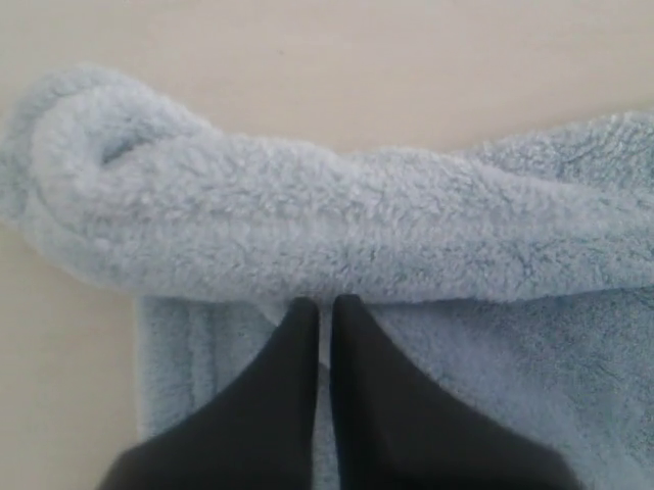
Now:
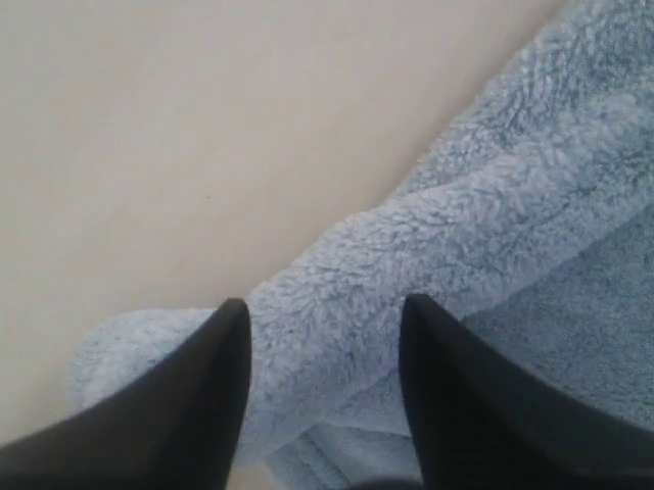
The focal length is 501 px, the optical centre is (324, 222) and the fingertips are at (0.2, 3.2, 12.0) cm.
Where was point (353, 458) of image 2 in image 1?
[235, 351]
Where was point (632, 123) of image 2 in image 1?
out of view
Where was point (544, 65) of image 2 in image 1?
[623, 134]
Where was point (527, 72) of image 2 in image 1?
[609, 131]
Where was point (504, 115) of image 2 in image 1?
[574, 149]
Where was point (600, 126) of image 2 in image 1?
[634, 206]
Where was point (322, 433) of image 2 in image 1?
[233, 311]
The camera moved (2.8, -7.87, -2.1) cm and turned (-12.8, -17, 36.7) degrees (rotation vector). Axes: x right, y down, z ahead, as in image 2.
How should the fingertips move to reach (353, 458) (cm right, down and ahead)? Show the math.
Match in image 1: (235, 351)
Lens distortion: small
Without the rotation = (235, 351) rotated by (12.8, 17, -36.7) degrees = (434, 224)
Disparity in y = 224 - 458 = -234 px
Pixels from centre = 224 - 222 = 2 px
Depth = (focal length × move down - pixels from centre × move ahead) / disparity = (501 × (-7.87) - 2 × (-2.1)) / (-234) = (-3942.87 - (-4.2)) / (-234) = -3938.67 / (-234) = 16.8 cm
Right of the camera = (x - centre x) × depth / focal length = (353 - 324) × 16.8 / 501 = 1.0 cm
Down from the camera = (y - centre y) × depth / focal length = (458 - 222) × 16.8 / 501 = 7.9 cm
Offset = (right, down, depth) - fingertips = (1.0, 7.9, 16.8) - (0.2, 3.2, 12.0) = (0.8, 4.7, 4.8) cm
Between the fingers? no
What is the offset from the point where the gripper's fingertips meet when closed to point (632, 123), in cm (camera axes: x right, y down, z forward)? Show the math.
Match in image 1: out of view, so can't triangulate
Depth by eye ≈ 13.0 cm
Right of the camera = (x - centre x) × depth / focal length = (632 - 324) × 13.0 / 501 = 8.0 cm
Down from the camera = (y - centre y) × depth / focal length = (123 - 222) × 13.0 / 501 = -2.6 cm
Offset = (right, down, depth) - fingertips = (8.0, -2.6, 13.0) - (0.2, 3.2, 12.0) = (7.8, -5.8, 1.0) cm
Between the fingers? no
